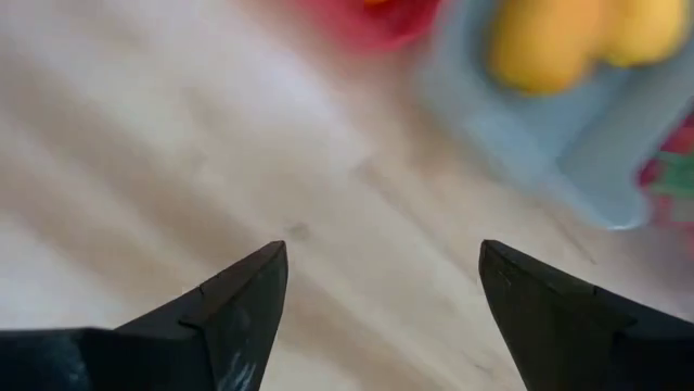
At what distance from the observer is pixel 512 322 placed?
8.9 cm

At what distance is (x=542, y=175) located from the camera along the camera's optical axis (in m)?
0.23

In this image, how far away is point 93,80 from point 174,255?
0.353 ft

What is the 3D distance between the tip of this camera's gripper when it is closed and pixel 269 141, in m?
0.13

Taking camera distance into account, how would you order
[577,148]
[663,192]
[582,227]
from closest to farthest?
[663,192] < [577,148] < [582,227]

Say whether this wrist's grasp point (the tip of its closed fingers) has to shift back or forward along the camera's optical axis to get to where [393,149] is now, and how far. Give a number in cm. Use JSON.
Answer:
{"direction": "forward", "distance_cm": 11.6}

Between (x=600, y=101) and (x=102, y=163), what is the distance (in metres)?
0.32

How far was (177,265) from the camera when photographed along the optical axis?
8.50 inches

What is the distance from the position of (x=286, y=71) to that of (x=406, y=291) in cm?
16.3

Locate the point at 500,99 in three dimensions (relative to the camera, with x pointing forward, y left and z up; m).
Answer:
(0.229, -0.097, 0.064)

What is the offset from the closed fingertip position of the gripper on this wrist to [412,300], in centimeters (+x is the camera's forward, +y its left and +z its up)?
(13.6, -3.2, -5.3)

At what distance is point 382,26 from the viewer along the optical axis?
20.7cm

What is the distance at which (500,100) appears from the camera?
0.23 meters

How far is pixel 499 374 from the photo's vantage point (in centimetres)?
26.8

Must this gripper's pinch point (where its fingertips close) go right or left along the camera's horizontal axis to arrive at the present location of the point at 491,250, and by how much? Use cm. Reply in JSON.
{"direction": "right", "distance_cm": 2.9}

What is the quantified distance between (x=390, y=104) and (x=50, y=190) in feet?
0.67

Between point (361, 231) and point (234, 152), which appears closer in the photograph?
point (234, 152)

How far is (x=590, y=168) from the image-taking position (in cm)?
19.5

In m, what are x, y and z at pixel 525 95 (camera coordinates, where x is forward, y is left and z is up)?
(0.229, -0.113, 0.067)

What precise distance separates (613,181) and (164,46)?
25.4cm

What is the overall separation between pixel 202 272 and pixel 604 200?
0.23m

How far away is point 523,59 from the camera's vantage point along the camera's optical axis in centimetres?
19.2

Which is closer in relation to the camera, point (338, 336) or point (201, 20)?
point (201, 20)

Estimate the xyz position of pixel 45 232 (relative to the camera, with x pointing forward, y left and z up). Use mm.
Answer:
(201, 177, -20)

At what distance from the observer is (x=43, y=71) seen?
0.19 metres

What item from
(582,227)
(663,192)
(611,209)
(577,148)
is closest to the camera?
(611,209)

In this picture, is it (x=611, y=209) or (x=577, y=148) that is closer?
(x=611, y=209)
